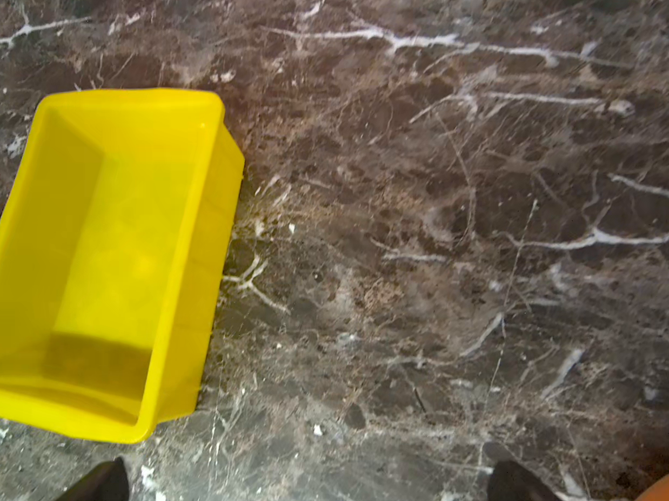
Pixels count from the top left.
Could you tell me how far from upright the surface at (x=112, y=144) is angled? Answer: Approximately 8 deg
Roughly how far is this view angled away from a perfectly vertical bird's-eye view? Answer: Approximately 20 deg
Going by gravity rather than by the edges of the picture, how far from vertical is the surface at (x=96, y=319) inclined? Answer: Approximately 87 deg
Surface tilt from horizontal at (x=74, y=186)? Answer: Approximately 89 deg
